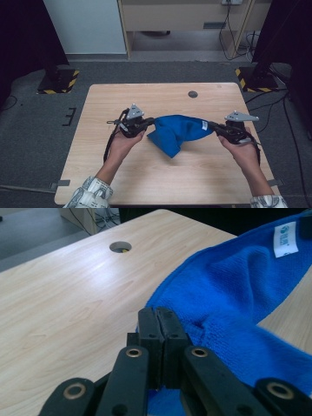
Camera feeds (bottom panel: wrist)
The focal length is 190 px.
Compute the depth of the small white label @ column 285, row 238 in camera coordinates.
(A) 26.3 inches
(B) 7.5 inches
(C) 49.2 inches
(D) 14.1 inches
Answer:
(B) 7.5 inches
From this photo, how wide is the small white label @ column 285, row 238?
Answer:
0.9 inches.
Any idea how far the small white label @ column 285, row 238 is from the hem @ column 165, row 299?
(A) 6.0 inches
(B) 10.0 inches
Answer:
(A) 6.0 inches
